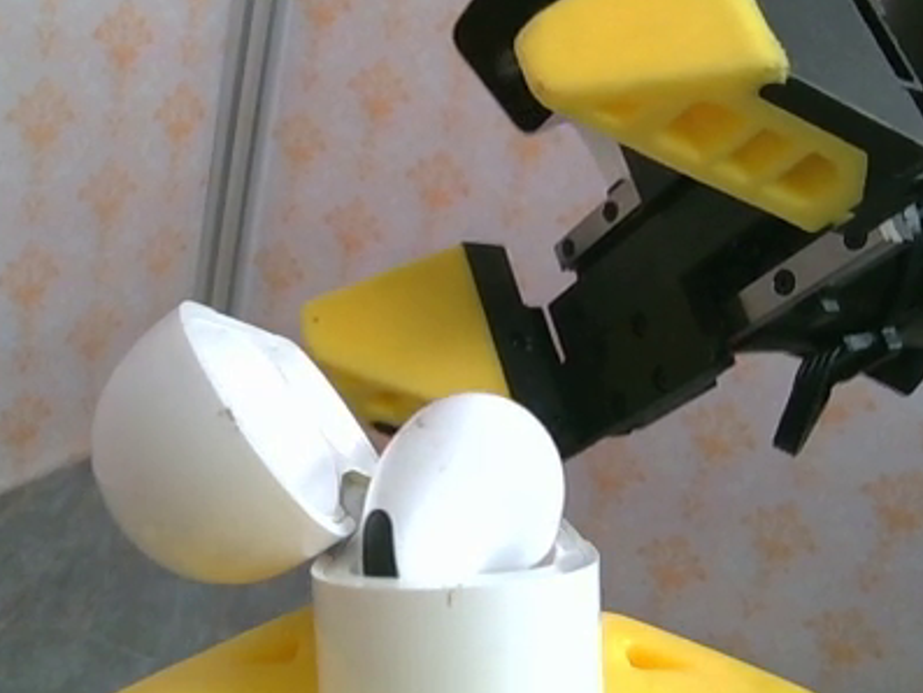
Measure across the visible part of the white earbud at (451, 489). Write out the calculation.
Real size ≈ 1.5 cm
Edges: (368, 489), (563, 489)
Size in pixels = 563 − 368 = 195 px
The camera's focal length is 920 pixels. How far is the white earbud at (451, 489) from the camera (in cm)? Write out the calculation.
Distance from the camera = focal length × real size / size in pixels = 920 × 1.5 / 195 = 7.1 cm
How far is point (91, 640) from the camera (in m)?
0.580
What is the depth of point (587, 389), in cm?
24.7
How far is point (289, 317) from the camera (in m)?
0.872
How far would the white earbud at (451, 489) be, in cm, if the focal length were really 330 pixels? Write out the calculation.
Distance from the camera = focal length × real size / size in pixels = 330 × 1.5 / 195 = 2.5 cm
